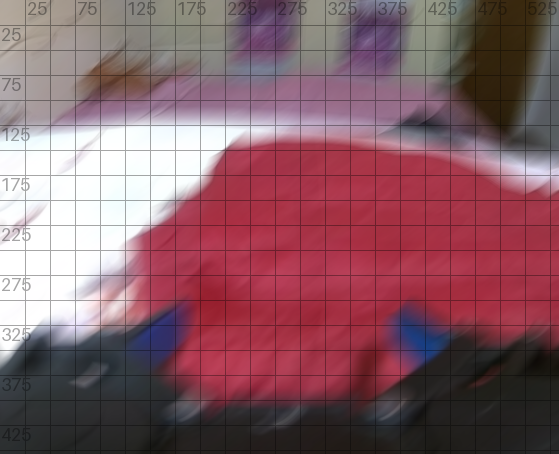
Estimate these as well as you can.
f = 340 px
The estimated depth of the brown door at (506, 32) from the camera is 2.05 m.
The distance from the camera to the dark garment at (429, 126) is 1.03 m.
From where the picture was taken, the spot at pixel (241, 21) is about 1.92 m away.
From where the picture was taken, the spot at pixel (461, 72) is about 2.23 m away.
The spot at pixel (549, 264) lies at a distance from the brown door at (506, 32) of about 2.97 m.
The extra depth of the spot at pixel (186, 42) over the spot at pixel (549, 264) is 1.75 m.
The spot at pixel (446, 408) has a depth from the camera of 0.06 m.
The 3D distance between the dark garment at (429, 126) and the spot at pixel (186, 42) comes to 1.75 m.
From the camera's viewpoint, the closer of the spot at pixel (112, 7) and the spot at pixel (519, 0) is the spot at pixel (112, 7).
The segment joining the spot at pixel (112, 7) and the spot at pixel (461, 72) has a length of 2.48 m.
